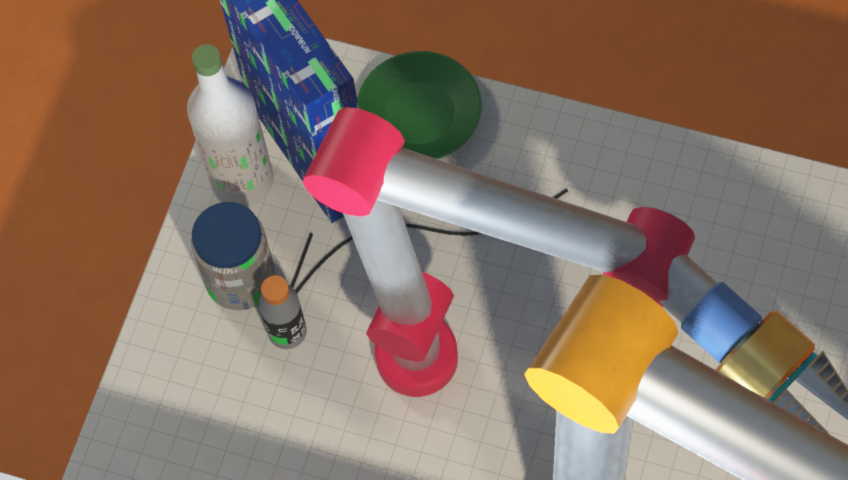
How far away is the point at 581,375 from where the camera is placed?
180.4 centimetres

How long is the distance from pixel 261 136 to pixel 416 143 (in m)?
0.210

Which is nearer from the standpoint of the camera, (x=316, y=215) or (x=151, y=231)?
(x=316, y=215)

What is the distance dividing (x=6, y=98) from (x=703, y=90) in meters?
1.066

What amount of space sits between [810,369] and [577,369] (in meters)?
0.526

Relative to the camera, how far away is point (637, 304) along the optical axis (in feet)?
5.994

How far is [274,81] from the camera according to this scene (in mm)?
2469

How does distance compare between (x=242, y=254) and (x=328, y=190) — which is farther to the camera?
(x=242, y=254)

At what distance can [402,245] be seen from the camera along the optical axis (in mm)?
2265

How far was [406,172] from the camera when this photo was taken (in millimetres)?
2134

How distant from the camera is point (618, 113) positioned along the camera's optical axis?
268.8 centimetres

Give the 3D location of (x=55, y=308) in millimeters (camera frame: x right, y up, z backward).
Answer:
(-542, -101, -3297)

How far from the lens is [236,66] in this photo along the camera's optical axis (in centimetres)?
274.4

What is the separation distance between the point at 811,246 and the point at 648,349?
82.3 centimetres

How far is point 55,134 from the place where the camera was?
341.6 centimetres

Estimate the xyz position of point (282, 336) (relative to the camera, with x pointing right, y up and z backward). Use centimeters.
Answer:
(-16.1, -11.0, -255.0)
